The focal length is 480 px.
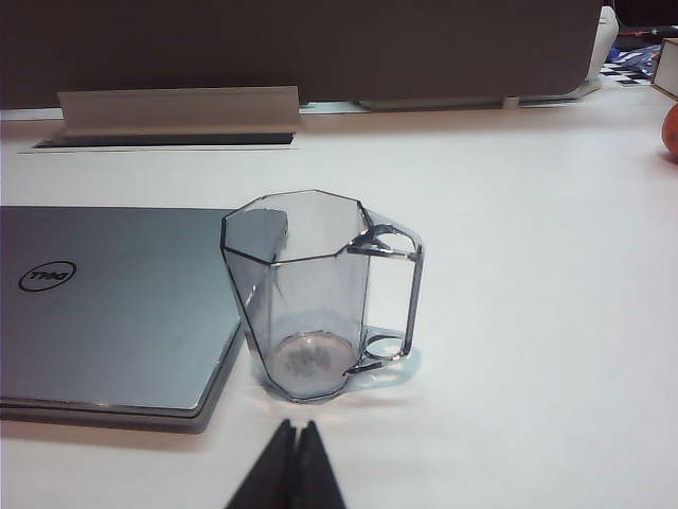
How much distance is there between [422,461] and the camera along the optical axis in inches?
9.73

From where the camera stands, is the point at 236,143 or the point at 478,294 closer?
the point at 478,294

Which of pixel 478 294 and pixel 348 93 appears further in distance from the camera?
pixel 348 93

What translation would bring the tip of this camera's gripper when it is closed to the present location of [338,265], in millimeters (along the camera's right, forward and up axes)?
(6, 142, 31)

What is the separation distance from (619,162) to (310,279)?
476 millimetres

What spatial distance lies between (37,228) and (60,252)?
0.196ft

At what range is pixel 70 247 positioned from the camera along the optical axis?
0.403 m

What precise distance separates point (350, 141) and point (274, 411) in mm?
451

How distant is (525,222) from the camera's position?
451 millimetres

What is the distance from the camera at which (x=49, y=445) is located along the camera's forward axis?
26.5 centimetres

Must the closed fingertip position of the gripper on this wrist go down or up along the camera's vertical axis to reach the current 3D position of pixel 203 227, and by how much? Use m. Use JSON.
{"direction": "up", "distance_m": 0.060}

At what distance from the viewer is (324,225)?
0.291 metres

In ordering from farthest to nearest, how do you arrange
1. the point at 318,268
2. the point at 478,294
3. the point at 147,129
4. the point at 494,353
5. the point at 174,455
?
the point at 147,129, the point at 478,294, the point at 494,353, the point at 174,455, the point at 318,268

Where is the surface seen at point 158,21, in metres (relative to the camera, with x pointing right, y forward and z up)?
(-0.265, 0.688, 0.328)

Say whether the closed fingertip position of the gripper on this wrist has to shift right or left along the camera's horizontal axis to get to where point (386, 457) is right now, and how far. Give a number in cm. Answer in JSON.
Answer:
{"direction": "right", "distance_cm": 3.0}

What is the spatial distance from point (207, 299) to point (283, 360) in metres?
0.097

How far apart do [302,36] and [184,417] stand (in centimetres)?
58.5

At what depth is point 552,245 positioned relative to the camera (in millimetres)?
415

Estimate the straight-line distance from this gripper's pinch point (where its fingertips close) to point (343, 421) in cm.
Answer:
18.4

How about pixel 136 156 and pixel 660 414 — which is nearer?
pixel 660 414

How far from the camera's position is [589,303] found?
34.7cm

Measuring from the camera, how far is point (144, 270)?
1.210ft

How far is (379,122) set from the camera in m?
0.721

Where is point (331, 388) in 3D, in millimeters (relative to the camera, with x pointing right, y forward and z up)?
(-8, 286, -80)

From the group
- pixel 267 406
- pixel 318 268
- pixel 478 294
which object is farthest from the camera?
pixel 478 294

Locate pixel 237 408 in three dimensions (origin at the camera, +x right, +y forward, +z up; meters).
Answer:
(-0.062, 0.281, -0.090)

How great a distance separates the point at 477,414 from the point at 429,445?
35 mm
